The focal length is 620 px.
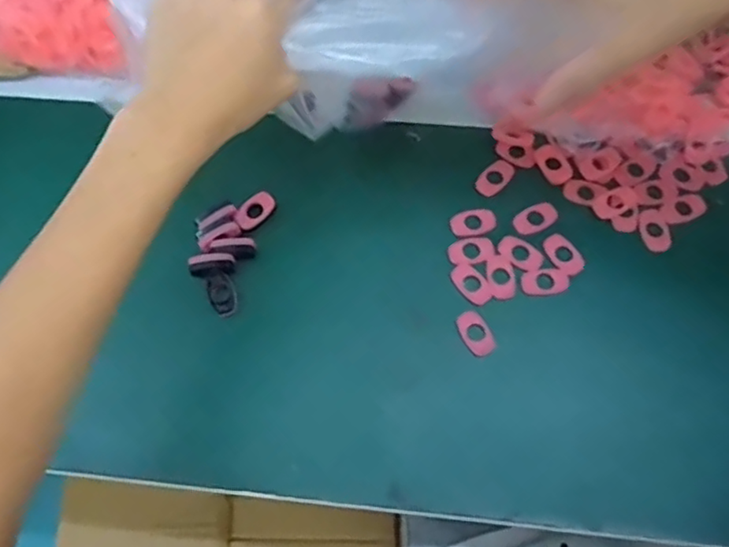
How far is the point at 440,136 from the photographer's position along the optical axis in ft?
1.619

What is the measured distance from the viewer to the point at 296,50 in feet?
1.069

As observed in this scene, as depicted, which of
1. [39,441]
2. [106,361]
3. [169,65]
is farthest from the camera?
[106,361]

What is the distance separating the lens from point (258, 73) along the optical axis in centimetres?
31.9

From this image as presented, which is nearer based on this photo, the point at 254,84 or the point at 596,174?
the point at 254,84

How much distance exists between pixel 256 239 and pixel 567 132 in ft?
0.840

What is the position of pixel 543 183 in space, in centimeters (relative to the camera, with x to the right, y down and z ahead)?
(13.8, -7.0, 47.5)

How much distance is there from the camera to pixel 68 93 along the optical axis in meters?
0.532

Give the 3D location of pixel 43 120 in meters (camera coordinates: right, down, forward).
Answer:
(-0.314, -0.149, 0.605)

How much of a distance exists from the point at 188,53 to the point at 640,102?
13.84 inches

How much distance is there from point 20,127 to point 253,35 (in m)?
0.394

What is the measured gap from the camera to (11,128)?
23.02 inches

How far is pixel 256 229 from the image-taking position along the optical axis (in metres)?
0.471

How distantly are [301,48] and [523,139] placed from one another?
22.7 centimetres

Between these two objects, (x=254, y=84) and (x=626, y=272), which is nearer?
(x=254, y=84)

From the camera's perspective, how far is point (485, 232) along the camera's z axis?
18.18 inches

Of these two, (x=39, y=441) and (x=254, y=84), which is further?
(x=254, y=84)

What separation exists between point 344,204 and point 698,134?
0.281m

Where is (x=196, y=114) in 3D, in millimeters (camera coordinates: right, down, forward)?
(-85, -80, 311)

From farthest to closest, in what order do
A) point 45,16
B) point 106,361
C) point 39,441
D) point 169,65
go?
point 45,16 > point 106,361 > point 169,65 > point 39,441

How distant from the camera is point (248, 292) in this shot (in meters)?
0.470

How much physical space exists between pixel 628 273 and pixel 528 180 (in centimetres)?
10.2

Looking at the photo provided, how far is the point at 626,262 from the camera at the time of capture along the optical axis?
0.452 m
